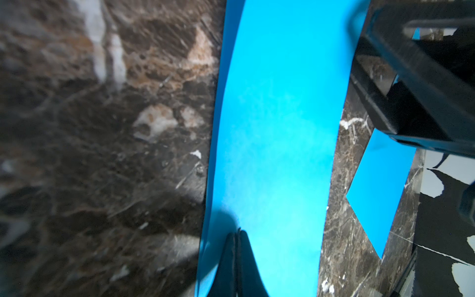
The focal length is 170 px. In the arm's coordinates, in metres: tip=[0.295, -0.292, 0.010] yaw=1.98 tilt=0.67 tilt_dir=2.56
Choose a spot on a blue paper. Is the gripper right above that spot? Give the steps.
Blue paper: at (282, 84)
Spot straight below the gripper: (231, 236)
Gap right in the picture ≈ 0.028 m
Gap up in the picture ≈ 0.082 m
Picture right, in the arm's axes = (cos(yaw), sin(yaw)) = (cos(1.98), sin(1.98)) = (-0.398, 0.917)
Picture up, in the arm's axes = (-sin(yaw), cos(yaw)) = (-0.917, -0.398)
Move = gap right × picture right + gap up × picture up = 0.028 × (-0.398, 0.917) + 0.082 × (-0.917, -0.398) = (-0.086, -0.007) m
Goal = tip + move = (0.295, -0.292) + (-0.086, -0.007) = (0.209, -0.299) m
Distance to move = √((-0.086)² + (-0.007)²) = 0.086 m
Lined up (within 0.02 m)? 0.086 ≥ 0.02, so no
